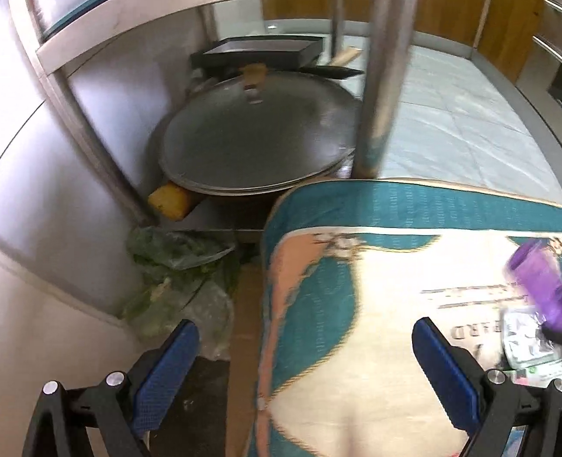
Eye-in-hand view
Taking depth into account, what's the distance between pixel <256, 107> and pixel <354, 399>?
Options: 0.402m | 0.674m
0.402m
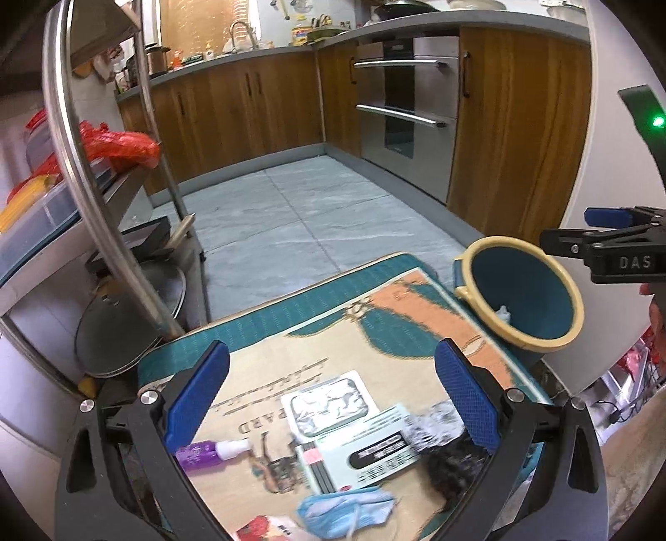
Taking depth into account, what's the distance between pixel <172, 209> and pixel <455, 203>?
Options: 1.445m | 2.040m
1.445m
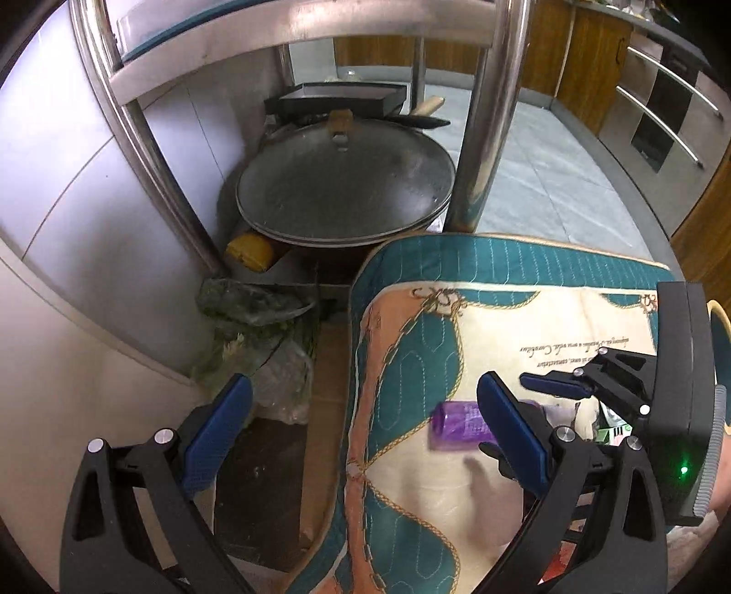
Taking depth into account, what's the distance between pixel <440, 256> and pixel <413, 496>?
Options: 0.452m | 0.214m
0.214m
